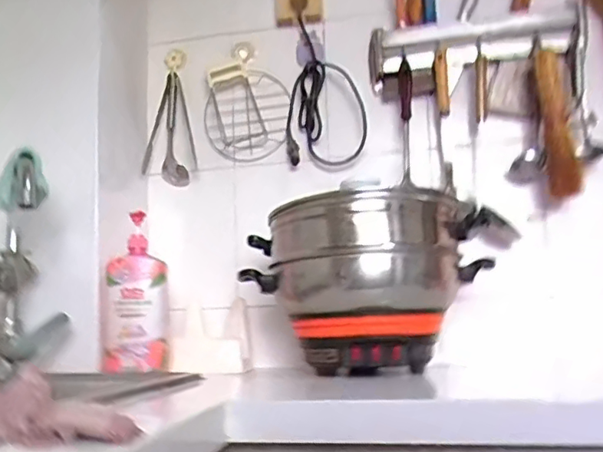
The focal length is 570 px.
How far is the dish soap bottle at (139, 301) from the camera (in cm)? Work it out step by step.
Opposite edges: (135, 210), (135, 371)
Actual span ≈ 28.4 cm
Span in pixels = 371 - 210 = 161 px
Distance = focal length × actual span / span in pixels = 570 × 28.4 / 161 = 100.5 cm
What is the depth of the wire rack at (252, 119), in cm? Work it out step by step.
Opposite edges: (238, 63), (238, 163)
Actual span ≈ 20.5 cm
Span in pixels = 163 - 63 = 100 px
Distance = focal length × actual span / span in pixels = 570 × 20.5 / 100 = 116.8 cm
